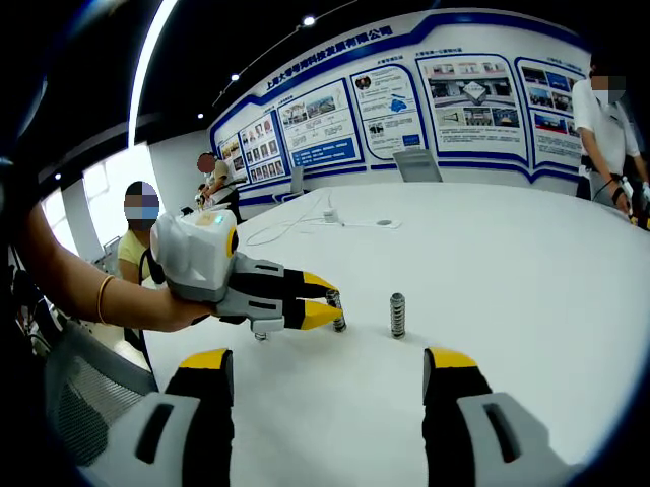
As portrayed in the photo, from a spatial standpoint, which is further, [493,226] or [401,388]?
[493,226]

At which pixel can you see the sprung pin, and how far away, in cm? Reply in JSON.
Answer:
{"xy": [397, 315], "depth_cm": 20.5}

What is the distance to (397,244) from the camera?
0.43 metres

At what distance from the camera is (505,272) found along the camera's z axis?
255 mm

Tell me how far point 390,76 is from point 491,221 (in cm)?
203.1

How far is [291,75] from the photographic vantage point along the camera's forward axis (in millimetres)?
2104

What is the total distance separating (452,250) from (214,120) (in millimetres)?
4939

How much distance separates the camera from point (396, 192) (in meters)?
0.85

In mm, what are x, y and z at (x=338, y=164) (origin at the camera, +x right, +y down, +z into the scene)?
(122, -1059, 2469)

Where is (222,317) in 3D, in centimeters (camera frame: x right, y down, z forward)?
(-9.9, 6.1, 17.6)

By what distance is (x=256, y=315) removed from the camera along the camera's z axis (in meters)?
0.18

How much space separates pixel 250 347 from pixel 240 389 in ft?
0.22

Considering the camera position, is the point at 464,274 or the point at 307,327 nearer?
the point at 307,327

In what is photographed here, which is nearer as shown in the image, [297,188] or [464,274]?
[464,274]

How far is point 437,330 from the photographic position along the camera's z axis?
21.2 cm

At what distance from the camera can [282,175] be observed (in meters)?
3.10

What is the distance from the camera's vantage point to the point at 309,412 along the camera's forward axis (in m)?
0.16

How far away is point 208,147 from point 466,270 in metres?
5.23
